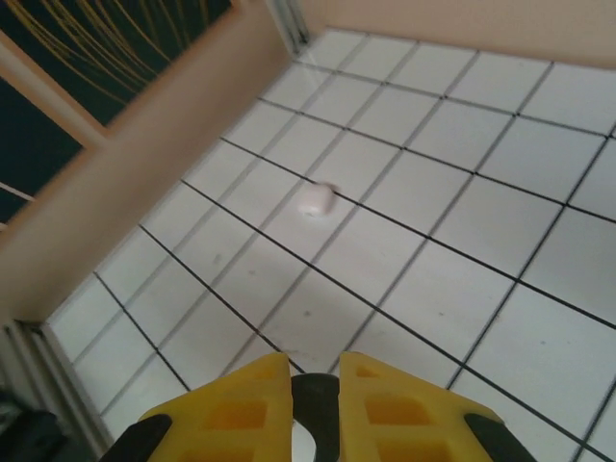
Judging by depth only, is the surface at (217, 284) nearer to the viewer than the surface at (378, 442)?
no

Camera-wise, the surface at (449, 331) or the surface at (43, 26), which is closer?
the surface at (449, 331)

dist the surface at (419, 124) to the surface at (217, 284)?
34.6 cm

Could you estimate how far the surface at (110, 212) is from the camera?
64.7 cm

Using depth, how far is the surface at (43, 26) from the surface at (378, 442)?
63.8 cm

Is the surface at (207, 154) set back farther from the camera than the surface at (419, 124)?
yes

